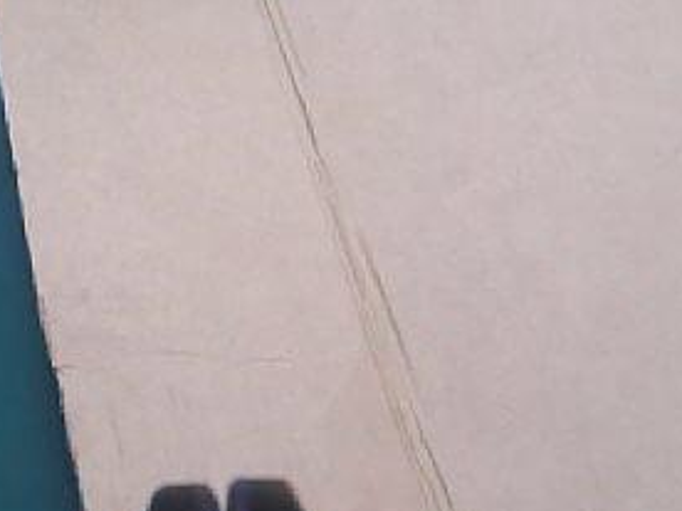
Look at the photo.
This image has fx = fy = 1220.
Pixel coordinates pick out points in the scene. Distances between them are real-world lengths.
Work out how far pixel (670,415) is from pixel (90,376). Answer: roughly 17 cm
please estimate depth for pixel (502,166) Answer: roughly 42 cm
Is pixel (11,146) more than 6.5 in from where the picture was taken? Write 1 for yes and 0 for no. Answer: 1
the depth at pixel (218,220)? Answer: roughly 40 cm
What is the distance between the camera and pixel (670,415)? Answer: roughly 37 cm
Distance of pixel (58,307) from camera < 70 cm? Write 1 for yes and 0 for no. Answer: 1
